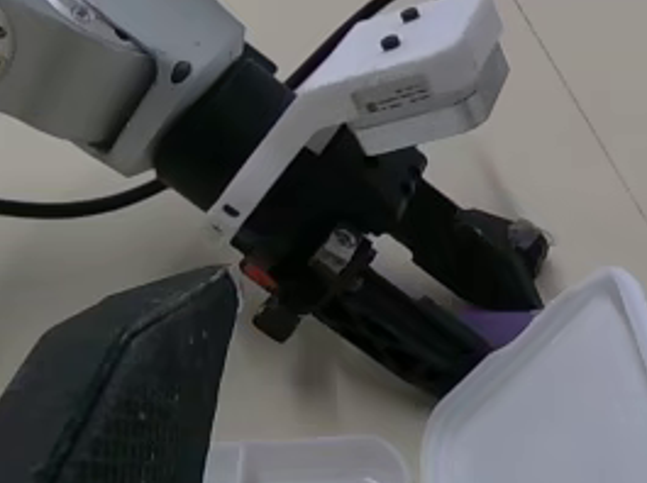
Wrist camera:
> Along the viewing direction, how far away is the point at (489, 398)? No need to be exact. Spell it out.
twenty-eight centimetres
> distance from camera to the point at (391, 103)? No need to be exact. Spell it out.
twenty-seven centimetres
> I'd like to know how much farther the point at (531, 472) is than the point at (69, 384) from where the camera is. No need to be exact. Spell it out.
seventeen centimetres
> Who's farther from the camera here, the point at (594, 137) or the point at (496, 262)?
the point at (594, 137)
> From the camera's point of view, is the point at (545, 208) more than 70 centimetres away?
nope
